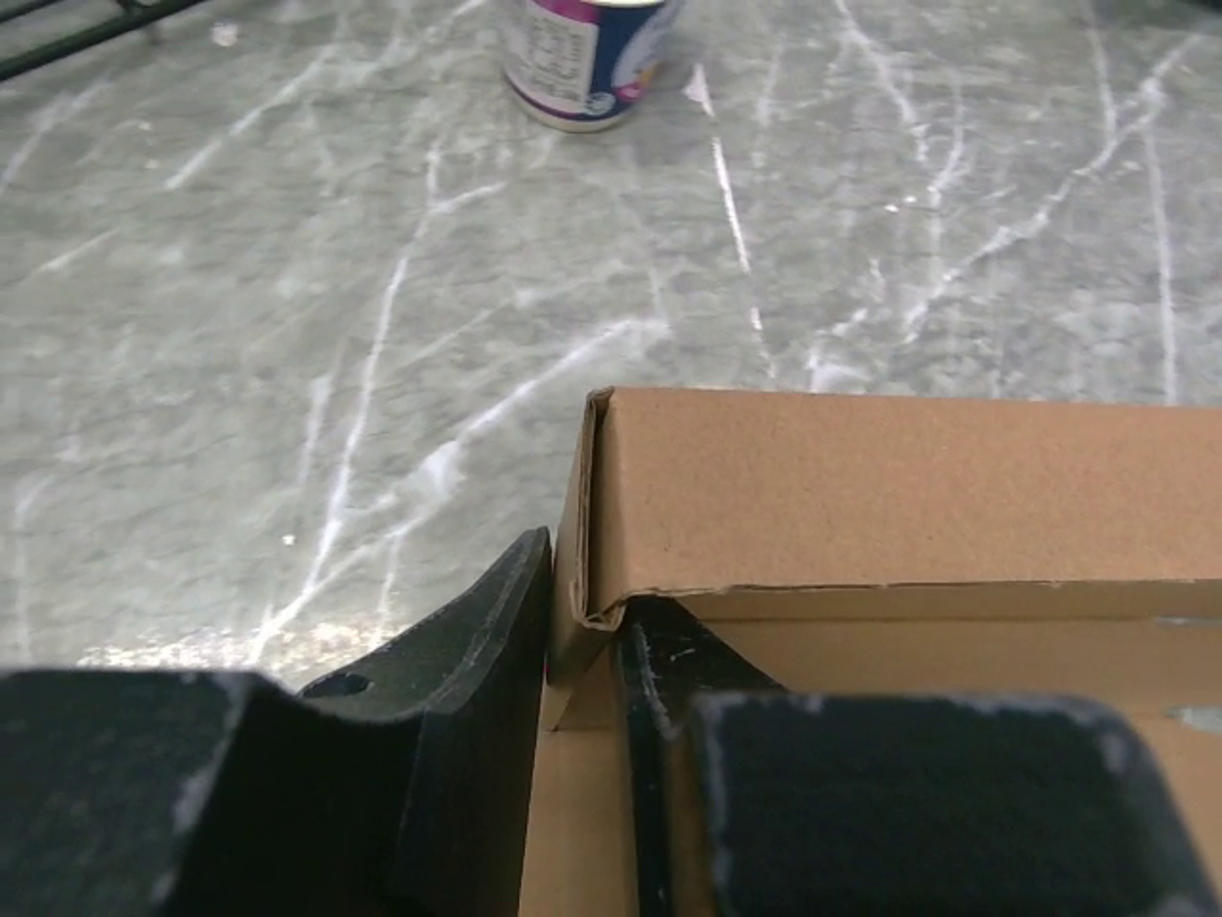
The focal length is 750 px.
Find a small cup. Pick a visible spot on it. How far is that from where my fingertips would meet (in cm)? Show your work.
Where the fingertips would meet: pixel (578, 552), depth ≈ 14.9 cm
Small cup: pixel (579, 54), depth ≈ 23.8 cm
Ahead = object depth − fingertip depth = 23.8 − 14.9 = 8.9 cm
Right of the fingertips ≈ -0.3 cm
Down from the fingertips ≈ -14.9 cm
Straight-line distance = √(ahead² + right² + down²) = √(8.9² + (-0.3)² + (-14.9)²) = 17.4 cm
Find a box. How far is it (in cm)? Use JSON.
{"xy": [900, 499], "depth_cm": 10.4}
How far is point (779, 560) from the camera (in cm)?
9.4
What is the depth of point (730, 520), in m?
0.095
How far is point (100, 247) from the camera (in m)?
0.229
